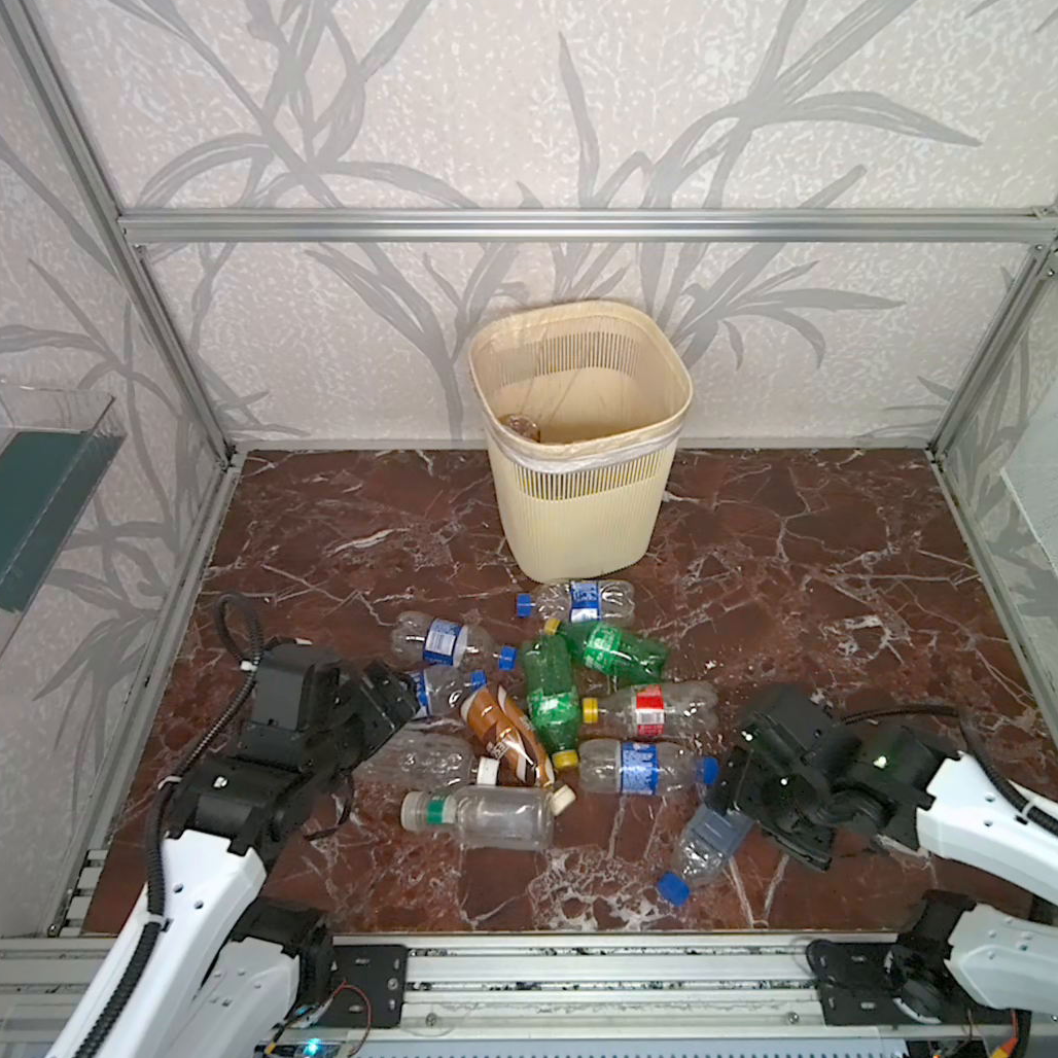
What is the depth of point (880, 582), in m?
1.076
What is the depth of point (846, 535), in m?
1.136
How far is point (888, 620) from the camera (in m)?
1.035
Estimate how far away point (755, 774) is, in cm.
73.2
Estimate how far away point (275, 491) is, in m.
1.185
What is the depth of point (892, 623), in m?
1.032
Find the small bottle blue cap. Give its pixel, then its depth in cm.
(570, 601), 101.0 cm
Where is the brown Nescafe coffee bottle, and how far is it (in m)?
(496, 710), 0.883 m
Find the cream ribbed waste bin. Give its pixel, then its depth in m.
(585, 407), 1.105 m
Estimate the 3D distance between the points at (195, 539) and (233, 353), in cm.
29.5
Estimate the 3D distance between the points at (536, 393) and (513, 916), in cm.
65.3
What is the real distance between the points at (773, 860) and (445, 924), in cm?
36.1
